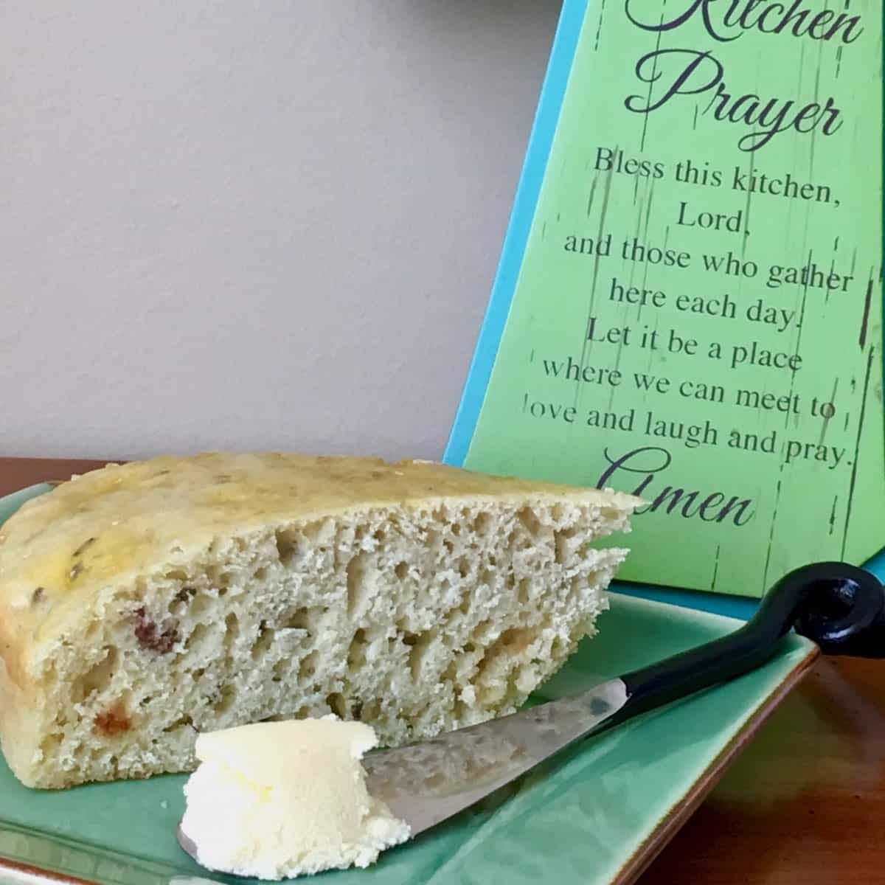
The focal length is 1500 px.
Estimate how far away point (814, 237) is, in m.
0.321
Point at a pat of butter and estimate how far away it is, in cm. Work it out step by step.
Pixel: (286, 799)
Opposite edges: (186, 799), (406, 824)
Size in pixels = √((406 − 186)² + (824 − 799)²) = 221 px
Real size ≈ 3.5 cm
Distance = focal length × real size ÷ size in pixels = 1500 × 3.5 ÷ 221 = 23.8 cm
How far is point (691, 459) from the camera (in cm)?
32.6
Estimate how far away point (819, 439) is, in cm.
32.2
